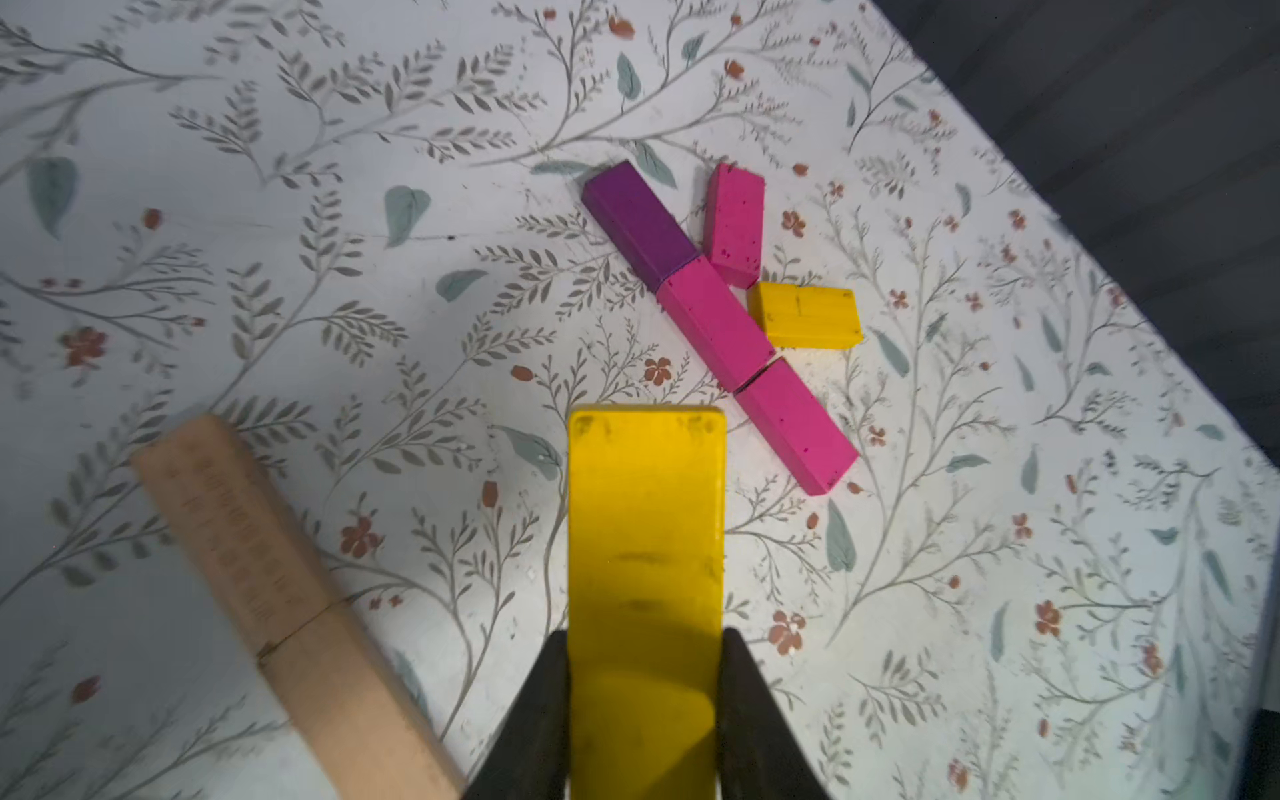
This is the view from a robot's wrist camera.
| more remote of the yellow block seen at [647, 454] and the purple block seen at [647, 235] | purple block |
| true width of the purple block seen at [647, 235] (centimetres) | 3.0 |
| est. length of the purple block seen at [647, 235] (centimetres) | 5.7 |
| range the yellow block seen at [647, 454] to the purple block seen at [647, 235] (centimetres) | 15.9 |
